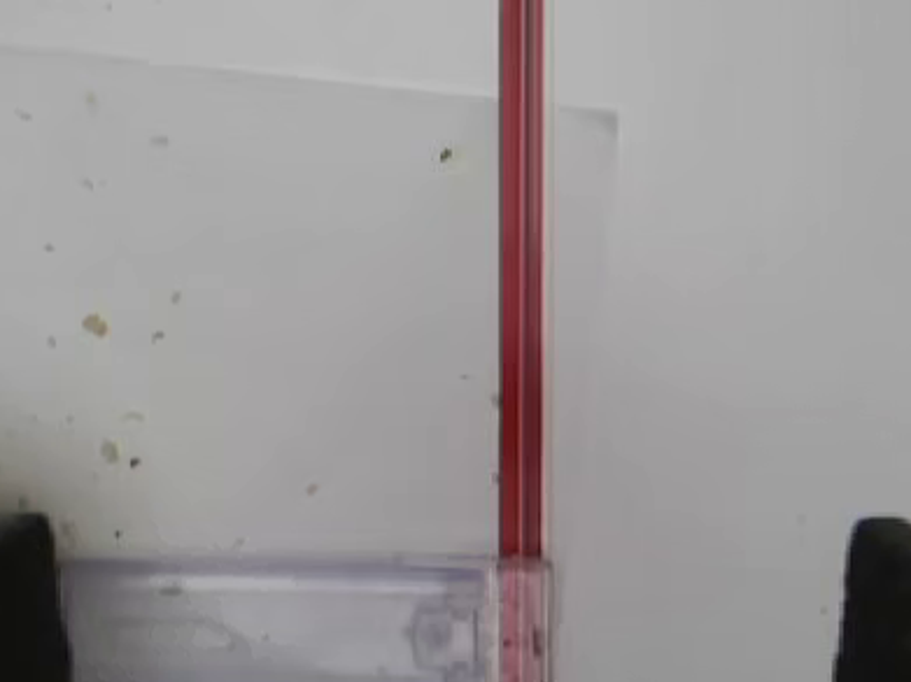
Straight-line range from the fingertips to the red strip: 15 centimetres.
